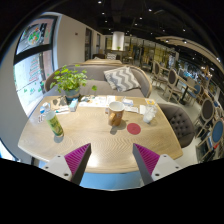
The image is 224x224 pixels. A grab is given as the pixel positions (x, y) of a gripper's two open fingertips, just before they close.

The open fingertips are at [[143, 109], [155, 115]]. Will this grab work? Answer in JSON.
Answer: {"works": true}

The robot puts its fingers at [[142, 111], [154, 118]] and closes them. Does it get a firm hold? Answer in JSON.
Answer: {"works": false, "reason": "slips"}

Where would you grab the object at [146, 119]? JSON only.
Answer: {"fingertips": [[144, 108], [156, 114]]}

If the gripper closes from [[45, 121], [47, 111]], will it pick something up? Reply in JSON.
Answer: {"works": false, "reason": "finger_hits_object"}

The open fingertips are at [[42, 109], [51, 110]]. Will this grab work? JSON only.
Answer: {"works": true}

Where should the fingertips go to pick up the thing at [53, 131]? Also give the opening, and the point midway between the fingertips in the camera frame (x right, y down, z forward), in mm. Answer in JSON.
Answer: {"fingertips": [[43, 115], [52, 104]], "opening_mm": 78, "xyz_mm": [-295, -7, 318]}

